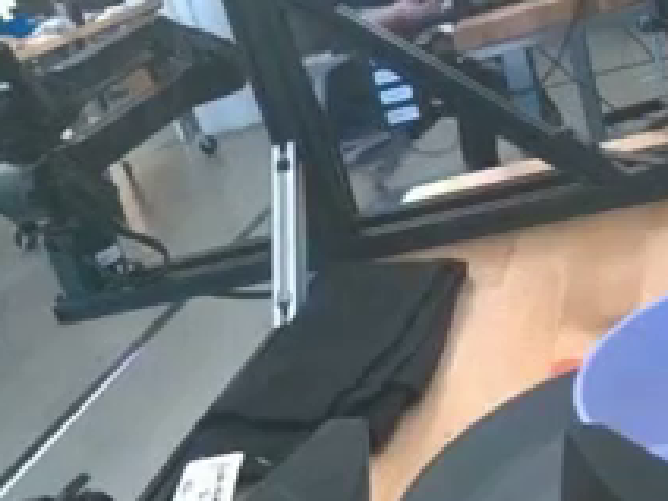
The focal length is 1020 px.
(1) How big is the depth gap between the surface at <39, 133> and the surface at <464, 300>? Use mm. Reply in plain English.
Solution: That's about 171 mm.
(2) The surface at <363, 89> from the surface at <493, 445>, distance? Use mm. Reply in plain English.
Solution: 439 mm
(3) depth from camera for the surface at <398, 244>
Use mm. Reply in plain English.
Solution: 816 mm or so.
(4) Using depth, how far is the surface at <398, 244> from the surface at <152, 351>? Use mm. Reply in plain English.
Solution: Straight line: 2671 mm.
